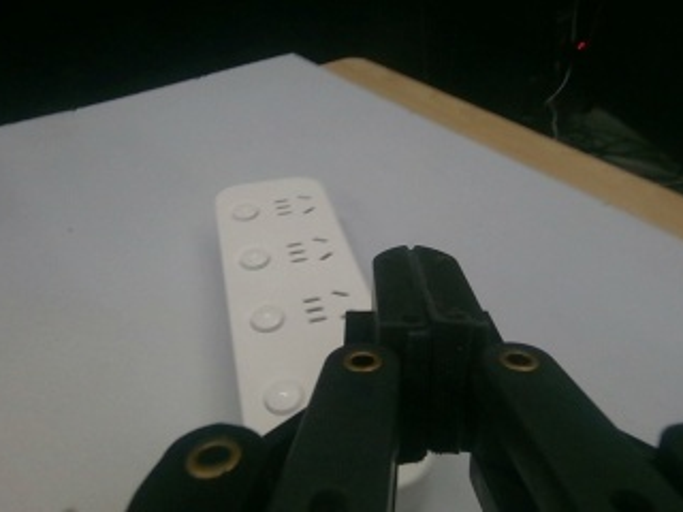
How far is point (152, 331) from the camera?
251mm

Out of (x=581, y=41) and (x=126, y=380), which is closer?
(x=126, y=380)

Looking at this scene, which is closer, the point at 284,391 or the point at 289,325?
the point at 284,391

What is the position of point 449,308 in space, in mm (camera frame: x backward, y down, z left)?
(-81, 9, -19)

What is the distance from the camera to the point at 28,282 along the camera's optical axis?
276 millimetres

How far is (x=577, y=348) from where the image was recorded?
24.9cm

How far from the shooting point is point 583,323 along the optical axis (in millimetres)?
263

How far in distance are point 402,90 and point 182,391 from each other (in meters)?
0.45

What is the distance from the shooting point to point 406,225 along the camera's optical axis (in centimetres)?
32.7

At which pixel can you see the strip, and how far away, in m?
(284, 289), 0.236 m

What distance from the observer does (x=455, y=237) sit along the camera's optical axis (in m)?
0.32

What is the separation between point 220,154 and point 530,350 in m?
0.36

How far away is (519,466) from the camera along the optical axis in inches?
2.22

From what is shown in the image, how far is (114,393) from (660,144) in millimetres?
2060

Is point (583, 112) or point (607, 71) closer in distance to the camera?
point (607, 71)

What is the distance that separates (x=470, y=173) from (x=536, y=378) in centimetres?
33.7

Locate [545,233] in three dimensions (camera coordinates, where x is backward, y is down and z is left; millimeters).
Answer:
(-324, -16, -145)

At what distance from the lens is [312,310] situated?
22.5 centimetres
